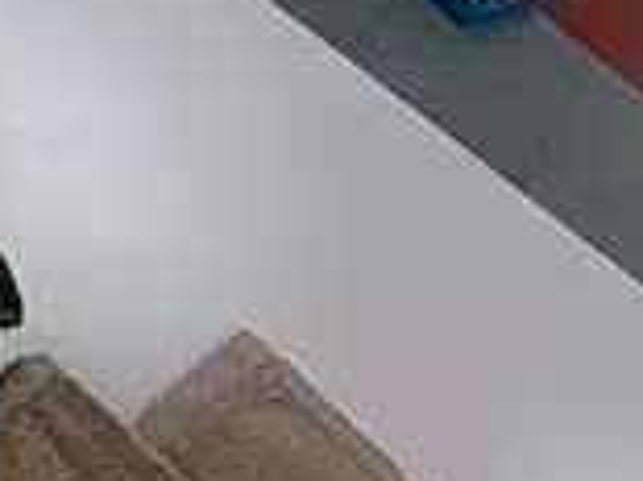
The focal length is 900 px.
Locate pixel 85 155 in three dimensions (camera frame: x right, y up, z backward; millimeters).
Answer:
(-89, 32, -343)

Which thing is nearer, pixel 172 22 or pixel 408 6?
pixel 172 22

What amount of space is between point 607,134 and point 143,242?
67.87 inches

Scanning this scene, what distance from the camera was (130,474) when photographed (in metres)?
0.276

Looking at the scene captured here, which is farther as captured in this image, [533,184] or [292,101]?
[533,184]

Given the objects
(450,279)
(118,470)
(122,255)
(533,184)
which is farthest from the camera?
(533,184)

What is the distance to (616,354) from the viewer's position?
0.392 meters

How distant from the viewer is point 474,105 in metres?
1.788

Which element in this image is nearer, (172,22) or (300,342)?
(300,342)

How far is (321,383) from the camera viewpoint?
327mm

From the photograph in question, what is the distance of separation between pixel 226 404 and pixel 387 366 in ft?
0.230

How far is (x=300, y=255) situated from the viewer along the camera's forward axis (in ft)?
1.167

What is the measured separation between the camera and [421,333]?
35.7cm

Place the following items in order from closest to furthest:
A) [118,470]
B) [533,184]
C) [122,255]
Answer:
1. [118,470]
2. [122,255]
3. [533,184]

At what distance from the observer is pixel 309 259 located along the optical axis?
35.7 centimetres

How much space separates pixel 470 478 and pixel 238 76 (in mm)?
195

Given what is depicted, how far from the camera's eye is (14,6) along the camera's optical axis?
0.370 m

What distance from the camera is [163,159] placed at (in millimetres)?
356

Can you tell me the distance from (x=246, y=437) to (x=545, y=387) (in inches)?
5.34

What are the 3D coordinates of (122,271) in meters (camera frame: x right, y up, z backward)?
(-0.071, -0.012, -0.321)

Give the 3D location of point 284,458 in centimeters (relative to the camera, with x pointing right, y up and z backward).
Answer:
(-1.3, -7.5, -30.1)

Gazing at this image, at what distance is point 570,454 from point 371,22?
1.544 metres

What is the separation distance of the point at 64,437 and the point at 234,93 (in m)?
0.173
